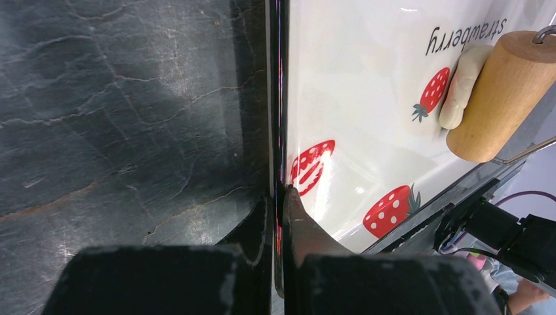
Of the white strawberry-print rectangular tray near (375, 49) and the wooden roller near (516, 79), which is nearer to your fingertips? The white strawberry-print rectangular tray.
